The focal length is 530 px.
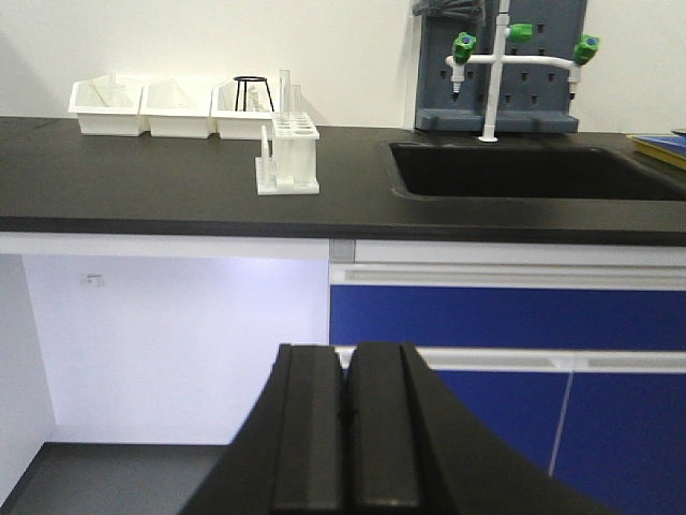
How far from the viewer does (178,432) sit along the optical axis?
1312mm

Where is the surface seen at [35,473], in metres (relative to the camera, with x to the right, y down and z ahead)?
(-0.714, 0.544, 1.249)

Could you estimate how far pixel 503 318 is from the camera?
0.813 m

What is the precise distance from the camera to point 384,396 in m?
0.099

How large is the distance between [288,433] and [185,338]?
1.199 m

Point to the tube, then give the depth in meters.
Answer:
(284,94), 0.948 meters

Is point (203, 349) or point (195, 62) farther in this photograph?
point (195, 62)

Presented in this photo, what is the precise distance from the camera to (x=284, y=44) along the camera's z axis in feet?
4.480

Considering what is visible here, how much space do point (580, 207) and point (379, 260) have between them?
1.092ft

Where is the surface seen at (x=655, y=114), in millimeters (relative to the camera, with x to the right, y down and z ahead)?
(834, -337, 1430)

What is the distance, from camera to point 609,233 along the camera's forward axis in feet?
2.451

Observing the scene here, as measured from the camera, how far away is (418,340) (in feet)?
2.719

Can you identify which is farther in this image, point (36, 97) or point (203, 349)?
point (36, 97)

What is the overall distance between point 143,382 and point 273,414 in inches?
50.75

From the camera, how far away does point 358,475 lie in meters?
0.080

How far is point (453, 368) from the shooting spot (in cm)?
84.1

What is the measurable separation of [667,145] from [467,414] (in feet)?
4.069

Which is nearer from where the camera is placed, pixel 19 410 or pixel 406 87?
pixel 19 410
